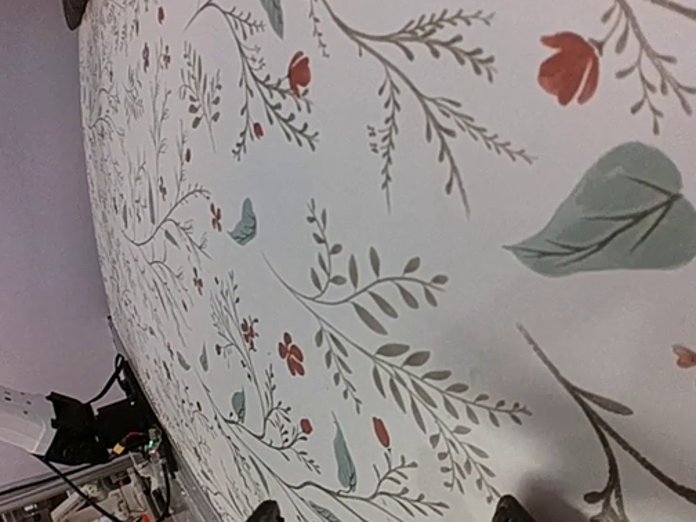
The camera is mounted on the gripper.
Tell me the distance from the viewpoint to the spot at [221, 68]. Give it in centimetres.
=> Estimated at 16.0 cm.
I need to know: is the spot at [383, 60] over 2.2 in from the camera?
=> Yes.
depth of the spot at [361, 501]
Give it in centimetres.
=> Looks like 14.8 cm.
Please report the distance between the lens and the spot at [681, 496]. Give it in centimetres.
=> About 5.9 cm.
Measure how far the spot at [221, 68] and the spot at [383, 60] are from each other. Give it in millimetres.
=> Roughly 90 mm.
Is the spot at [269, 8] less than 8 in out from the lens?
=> Yes.
